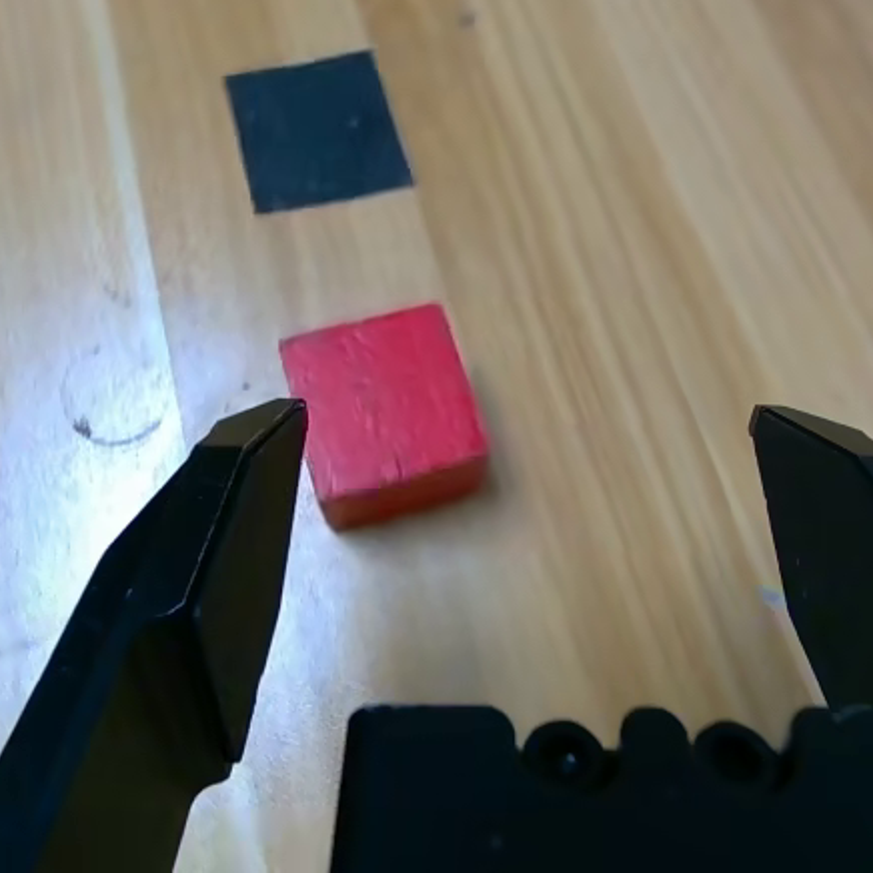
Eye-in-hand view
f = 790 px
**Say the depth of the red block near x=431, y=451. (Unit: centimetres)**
17.6 cm

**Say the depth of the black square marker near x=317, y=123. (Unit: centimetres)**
25.2 cm

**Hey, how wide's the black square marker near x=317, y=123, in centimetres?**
4.9 cm

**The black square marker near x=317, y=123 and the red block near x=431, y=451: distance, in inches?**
5.2 in

